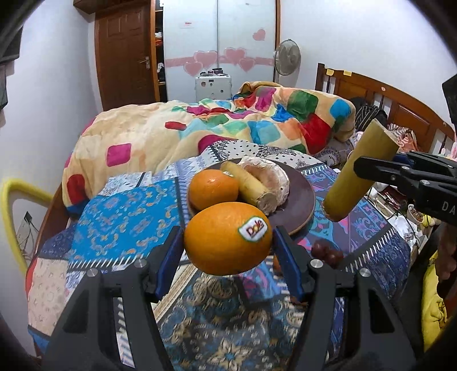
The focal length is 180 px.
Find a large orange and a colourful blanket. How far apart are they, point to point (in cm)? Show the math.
Large orange: pixel (227, 239), depth ≈ 9.3 cm
Colourful blanket: pixel (132, 138), depth ≈ 52.3 cm
Difference in the image plane ≈ 37.9 cm
Depth difference = 52.3 − 9.3 = 43.0 cm
Straight-line distance = √(difference in the image plane² + depth difference²) = √(37.9² + 43.0²) = 57.3 cm
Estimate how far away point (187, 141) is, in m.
0.484
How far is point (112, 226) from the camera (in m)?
0.229
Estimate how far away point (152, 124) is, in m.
0.606
